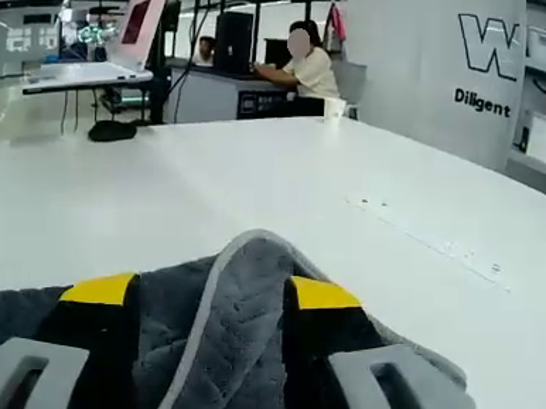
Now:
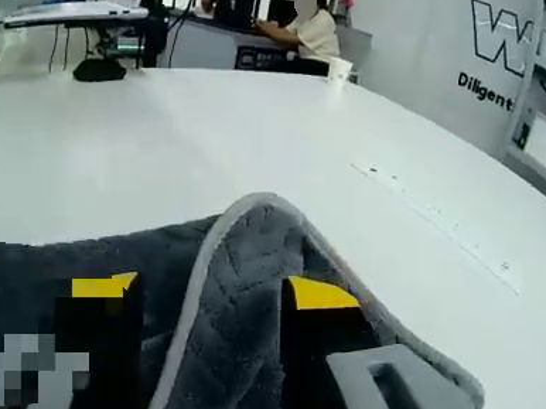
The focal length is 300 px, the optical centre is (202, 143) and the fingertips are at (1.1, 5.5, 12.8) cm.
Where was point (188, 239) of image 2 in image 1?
[203, 271]
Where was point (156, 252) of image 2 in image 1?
[178, 282]
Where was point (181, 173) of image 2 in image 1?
[191, 221]
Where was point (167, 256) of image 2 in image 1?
[187, 285]
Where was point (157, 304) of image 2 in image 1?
[180, 320]
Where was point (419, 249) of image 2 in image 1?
[407, 268]
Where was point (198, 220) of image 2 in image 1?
[209, 256]
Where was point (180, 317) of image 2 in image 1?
[194, 322]
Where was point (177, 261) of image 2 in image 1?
[195, 288]
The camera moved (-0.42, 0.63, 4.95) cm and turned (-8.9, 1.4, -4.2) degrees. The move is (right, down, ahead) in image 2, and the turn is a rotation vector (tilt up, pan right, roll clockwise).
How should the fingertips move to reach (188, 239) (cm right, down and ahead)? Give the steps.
Same point in image 1: (203, 271)
Lens distortion: too large to triangulate
Depth ≈ 19.4 cm
Right of the camera ≈ -0.9 cm
Down from the camera ≈ 6.5 cm
From the fingertips = (right, down, depth) - fingertips = (-0.9, 6.5, 19.4) - (1.1, 5.5, 12.8) = (-2.0, 1.0, 6.6) cm
Between the fingers? no
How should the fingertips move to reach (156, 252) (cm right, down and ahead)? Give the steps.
Same point in image 1: (178, 282)
Lens distortion: too large to triangulate
Depth ≈ 17.8 cm
Right of the camera ≈ -2.9 cm
Down from the camera ≈ 6.8 cm
From the fingertips = (right, down, depth) - fingertips = (-2.9, 6.8, 17.8) - (1.1, 5.5, 12.8) = (-4.0, 1.3, 5.0) cm
Between the fingers? no
